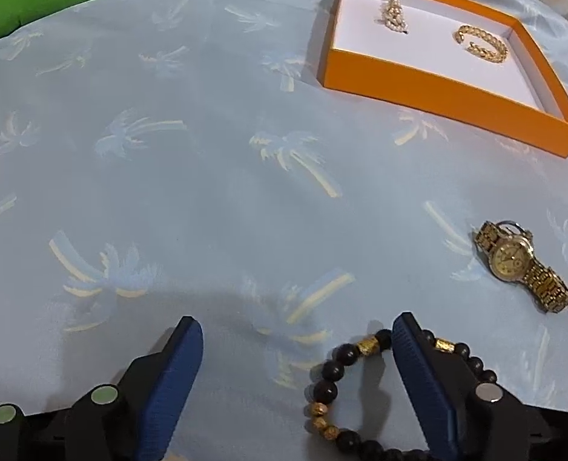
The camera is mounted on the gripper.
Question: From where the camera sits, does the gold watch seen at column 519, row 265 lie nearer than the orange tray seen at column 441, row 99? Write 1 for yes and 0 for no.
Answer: 1

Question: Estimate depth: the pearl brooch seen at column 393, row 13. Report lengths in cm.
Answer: 31.0 cm

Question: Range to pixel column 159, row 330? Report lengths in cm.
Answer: 12.4 cm

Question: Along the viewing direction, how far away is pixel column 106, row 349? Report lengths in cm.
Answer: 11.7 cm

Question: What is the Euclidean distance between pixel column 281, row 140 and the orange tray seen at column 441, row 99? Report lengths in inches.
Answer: 4.5 in

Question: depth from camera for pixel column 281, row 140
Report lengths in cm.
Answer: 19.4 cm

